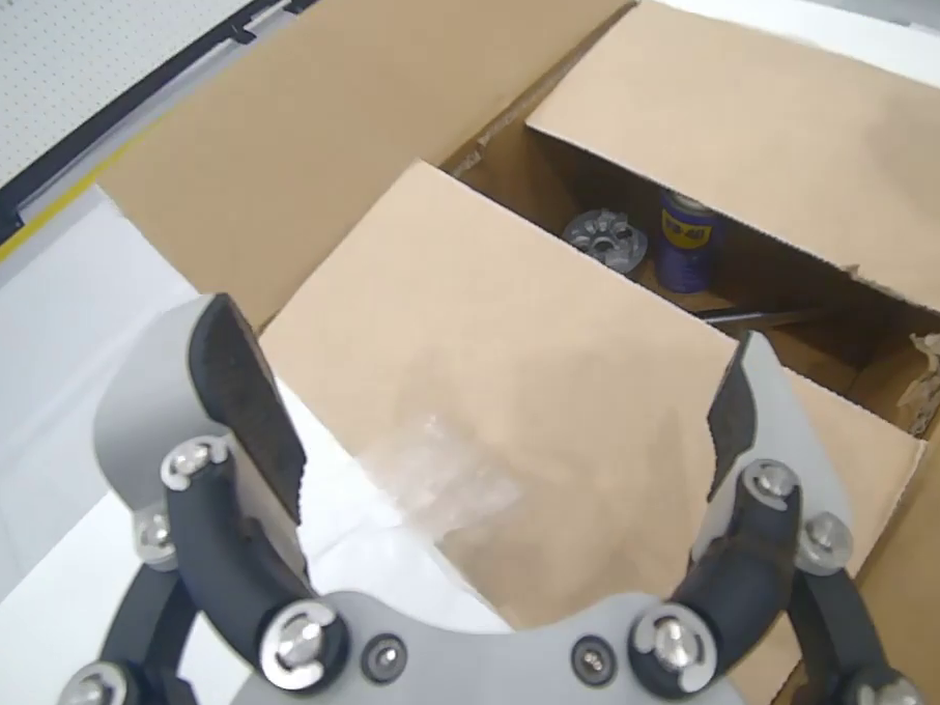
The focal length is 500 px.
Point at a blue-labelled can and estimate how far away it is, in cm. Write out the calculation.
Location: (686, 248)
Endpoints: (659, 239), (715, 248)
Size in the image = √((715 - 659)² + (248 - 239)²) = 57 px
Physical size ≈ 3.4 cm
Distance = focal length · physical size / size in the image = 500 · 3.4 / 57 = 29.8 cm
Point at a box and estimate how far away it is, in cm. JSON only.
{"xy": [381, 179], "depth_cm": 25.3}
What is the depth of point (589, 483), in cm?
16.4
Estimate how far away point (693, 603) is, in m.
0.064
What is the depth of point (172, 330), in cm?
8.9
